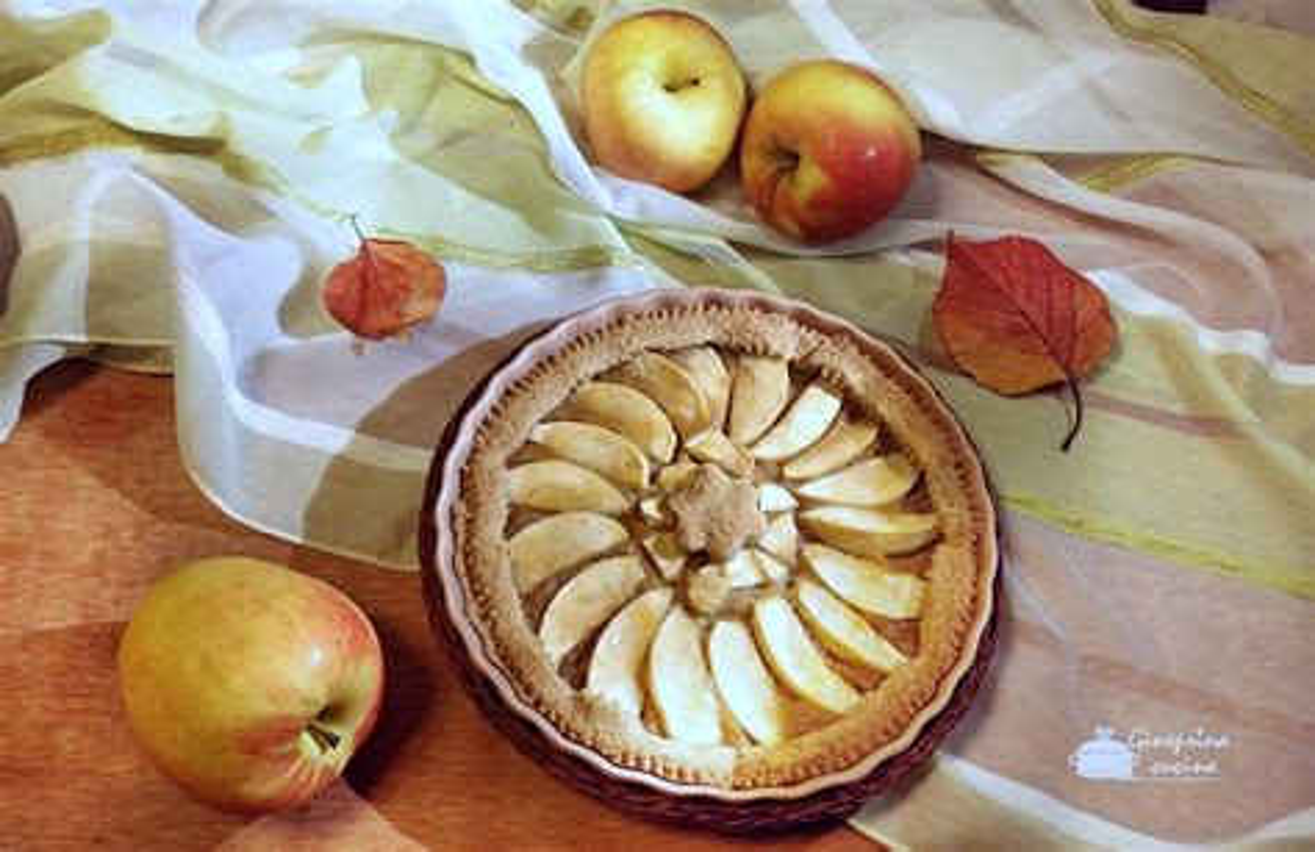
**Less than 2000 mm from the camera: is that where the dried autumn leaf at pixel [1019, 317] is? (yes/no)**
yes

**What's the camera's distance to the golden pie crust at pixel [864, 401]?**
1117 mm

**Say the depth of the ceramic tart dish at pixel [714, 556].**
1067 mm

